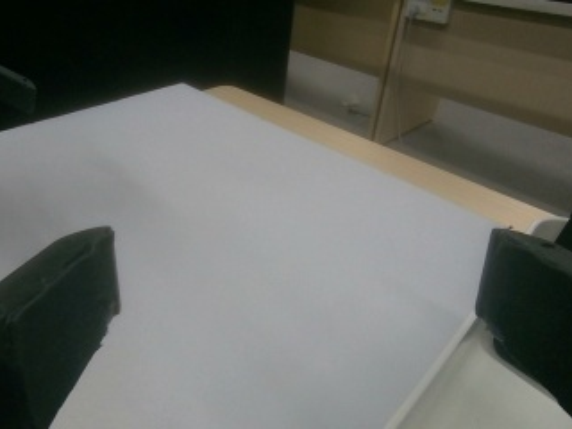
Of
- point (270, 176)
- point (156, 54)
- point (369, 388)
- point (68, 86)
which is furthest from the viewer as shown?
point (156, 54)

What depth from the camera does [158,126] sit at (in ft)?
1.689

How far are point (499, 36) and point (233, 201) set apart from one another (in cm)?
140.7

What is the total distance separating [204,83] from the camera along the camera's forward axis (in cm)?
144.6

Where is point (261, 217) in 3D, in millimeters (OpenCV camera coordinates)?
(-24, 3, 372)

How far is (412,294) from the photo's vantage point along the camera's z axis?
0.998 ft

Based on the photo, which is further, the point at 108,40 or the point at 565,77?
the point at 565,77

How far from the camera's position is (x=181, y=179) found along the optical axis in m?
0.417

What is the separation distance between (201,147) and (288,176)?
0.400 feet

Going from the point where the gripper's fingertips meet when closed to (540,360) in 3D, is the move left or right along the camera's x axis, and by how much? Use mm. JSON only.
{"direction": "right", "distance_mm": 48}

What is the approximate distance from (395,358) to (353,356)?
0.028 m

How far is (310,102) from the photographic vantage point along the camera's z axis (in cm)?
236.2

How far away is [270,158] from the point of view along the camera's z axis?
0.464 metres

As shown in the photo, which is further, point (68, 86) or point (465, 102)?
point (465, 102)

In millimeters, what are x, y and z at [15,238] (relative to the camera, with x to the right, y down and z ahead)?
(-237, 21, 324)

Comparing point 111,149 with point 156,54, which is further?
point 156,54

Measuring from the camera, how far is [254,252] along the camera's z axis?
1.086ft

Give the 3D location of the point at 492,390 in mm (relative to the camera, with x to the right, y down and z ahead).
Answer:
(126, 108, 244)

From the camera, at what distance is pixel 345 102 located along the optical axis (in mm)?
2362

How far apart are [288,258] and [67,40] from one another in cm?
97.2

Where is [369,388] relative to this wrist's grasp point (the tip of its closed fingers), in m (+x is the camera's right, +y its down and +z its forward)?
(0.049, 0.099, 0.126)

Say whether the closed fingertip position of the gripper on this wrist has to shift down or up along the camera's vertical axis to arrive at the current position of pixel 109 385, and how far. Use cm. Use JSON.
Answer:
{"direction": "down", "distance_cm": 9.7}

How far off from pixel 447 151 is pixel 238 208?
1.834 m

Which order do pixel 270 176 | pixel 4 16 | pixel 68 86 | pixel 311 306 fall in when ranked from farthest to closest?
pixel 68 86 > pixel 4 16 > pixel 270 176 > pixel 311 306

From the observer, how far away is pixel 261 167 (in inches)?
17.64

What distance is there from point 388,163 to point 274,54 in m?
1.107

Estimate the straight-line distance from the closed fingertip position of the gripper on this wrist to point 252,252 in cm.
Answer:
22.2
